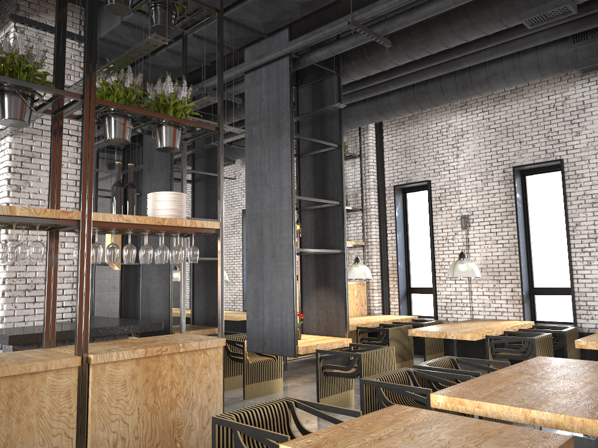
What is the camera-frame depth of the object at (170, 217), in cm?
450.4
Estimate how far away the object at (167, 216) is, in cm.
450.8
